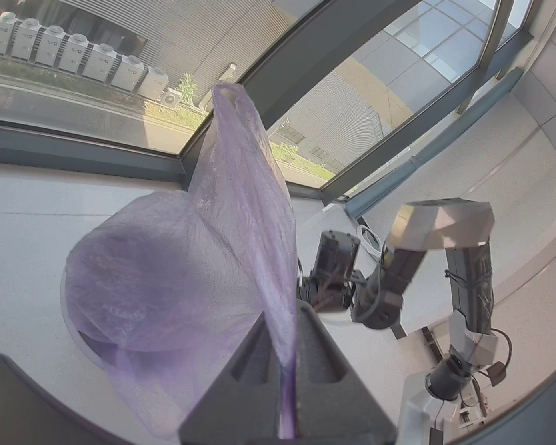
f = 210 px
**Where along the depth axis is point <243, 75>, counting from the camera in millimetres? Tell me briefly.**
Point <243, 75> lies at roughly 531 millimetres from the camera.

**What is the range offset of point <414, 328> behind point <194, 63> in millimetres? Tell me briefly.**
In this image, point <414, 328> is behind point <194, 63> by roughly 1072 millimetres.

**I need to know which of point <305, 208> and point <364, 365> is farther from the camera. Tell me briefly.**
In this photo, of point <305, 208> and point <364, 365>, the more distant one is point <305, 208>.

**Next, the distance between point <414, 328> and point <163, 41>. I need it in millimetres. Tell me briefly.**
Point <414, 328> and point <163, 41> sit about 2307 millimetres from each other.

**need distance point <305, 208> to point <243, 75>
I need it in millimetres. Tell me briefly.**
As the crow flies, point <305, 208> to point <243, 75> is 1135 millimetres.

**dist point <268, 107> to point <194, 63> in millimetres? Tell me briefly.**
The 3D distance between point <268, 107> and point <194, 63> comes to 246 millimetres.

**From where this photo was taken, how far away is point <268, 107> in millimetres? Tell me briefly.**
The depth of point <268, 107> is 499 millimetres.

